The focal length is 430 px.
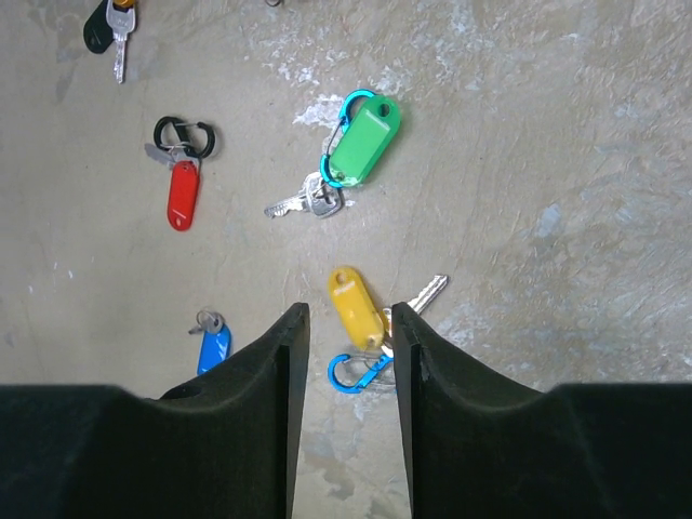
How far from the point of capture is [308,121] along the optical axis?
23.3 centimetres

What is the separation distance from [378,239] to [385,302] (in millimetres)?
34

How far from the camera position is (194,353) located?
31.1 centimetres

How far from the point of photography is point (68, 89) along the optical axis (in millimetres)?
319

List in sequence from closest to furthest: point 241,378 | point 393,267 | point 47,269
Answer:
point 241,378, point 393,267, point 47,269

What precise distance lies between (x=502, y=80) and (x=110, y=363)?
36.5 centimetres

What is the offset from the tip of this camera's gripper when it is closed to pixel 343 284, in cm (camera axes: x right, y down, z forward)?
(-0.4, -0.5, 8.6)

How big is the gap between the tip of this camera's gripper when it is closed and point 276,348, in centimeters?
5.4

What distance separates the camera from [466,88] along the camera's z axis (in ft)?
0.635

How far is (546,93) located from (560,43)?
20 millimetres

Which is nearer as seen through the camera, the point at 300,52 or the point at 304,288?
the point at 300,52

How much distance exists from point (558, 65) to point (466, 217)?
0.074 meters

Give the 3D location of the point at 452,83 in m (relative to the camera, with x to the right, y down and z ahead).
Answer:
(0.046, -0.084, 0.196)

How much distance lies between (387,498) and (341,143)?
21.0 centimetres

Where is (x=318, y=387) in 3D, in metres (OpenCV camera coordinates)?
(-0.022, 0.076, 0.265)

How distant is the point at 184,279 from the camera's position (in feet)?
0.987

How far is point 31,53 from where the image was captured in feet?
1.087

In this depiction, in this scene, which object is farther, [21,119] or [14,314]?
[14,314]

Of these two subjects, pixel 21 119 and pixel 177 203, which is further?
pixel 21 119

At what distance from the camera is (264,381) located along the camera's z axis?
80 millimetres

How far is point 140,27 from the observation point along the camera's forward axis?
0.276 metres

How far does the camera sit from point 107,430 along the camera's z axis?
0.109ft

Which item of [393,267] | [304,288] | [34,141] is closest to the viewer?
[393,267]

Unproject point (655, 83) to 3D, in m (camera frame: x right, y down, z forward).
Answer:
(0.117, -0.070, 0.162)

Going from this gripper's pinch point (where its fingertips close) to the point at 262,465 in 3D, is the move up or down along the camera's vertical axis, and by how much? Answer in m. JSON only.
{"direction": "down", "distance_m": 0.017}

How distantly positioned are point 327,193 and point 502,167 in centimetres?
9.3

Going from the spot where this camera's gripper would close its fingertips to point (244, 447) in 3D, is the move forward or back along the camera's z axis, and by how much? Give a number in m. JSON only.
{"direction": "back", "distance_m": 0.090}
